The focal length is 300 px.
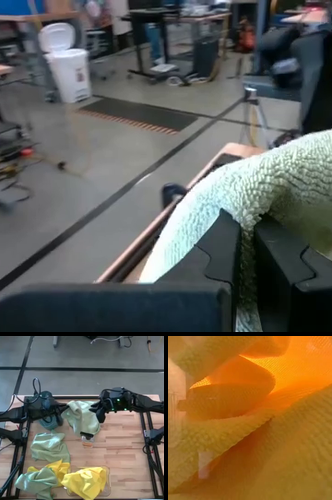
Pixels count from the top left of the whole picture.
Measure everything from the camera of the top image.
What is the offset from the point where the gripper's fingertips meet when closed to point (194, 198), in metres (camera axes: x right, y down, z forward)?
(-0.018, -0.009, 0.000)

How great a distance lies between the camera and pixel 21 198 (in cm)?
223.2

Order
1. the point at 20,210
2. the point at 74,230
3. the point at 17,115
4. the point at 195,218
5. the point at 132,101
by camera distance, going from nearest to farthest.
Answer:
the point at 195,218 < the point at 74,230 < the point at 20,210 < the point at 17,115 < the point at 132,101

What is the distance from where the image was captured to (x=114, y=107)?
3.709 metres

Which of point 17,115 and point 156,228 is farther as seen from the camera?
point 17,115

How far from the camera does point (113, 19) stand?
517.3 centimetres

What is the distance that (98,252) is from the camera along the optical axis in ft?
5.635

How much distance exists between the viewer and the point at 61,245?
71.24 inches

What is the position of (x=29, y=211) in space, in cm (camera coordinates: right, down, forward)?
(-88.4, 30.1, 212.4)

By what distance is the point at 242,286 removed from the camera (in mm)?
87

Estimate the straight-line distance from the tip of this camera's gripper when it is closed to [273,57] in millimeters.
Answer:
210

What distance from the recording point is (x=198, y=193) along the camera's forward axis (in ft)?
0.345

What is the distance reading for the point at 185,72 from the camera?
458.1cm

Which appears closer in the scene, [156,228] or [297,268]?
[297,268]

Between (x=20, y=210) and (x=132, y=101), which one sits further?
(x=132, y=101)

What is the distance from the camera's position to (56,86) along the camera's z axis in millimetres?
3908

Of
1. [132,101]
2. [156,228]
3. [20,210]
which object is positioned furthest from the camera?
[132,101]

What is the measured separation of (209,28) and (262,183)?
17.190 ft

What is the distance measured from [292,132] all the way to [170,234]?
207.5 centimetres

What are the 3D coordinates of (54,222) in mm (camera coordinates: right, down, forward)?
(-679, 355, 1991)

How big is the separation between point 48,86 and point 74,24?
0.860 meters

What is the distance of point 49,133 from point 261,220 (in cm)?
332.0

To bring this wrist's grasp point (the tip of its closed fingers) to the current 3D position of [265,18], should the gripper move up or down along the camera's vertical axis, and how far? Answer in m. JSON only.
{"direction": "up", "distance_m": 0.503}

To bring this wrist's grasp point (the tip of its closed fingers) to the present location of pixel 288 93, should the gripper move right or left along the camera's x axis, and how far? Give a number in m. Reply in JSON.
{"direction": "right", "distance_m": 0.094}

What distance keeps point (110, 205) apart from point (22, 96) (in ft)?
9.322

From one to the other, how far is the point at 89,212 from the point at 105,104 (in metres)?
2.082

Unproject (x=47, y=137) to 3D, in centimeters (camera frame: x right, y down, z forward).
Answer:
(-111.8, -27.0, 309.5)
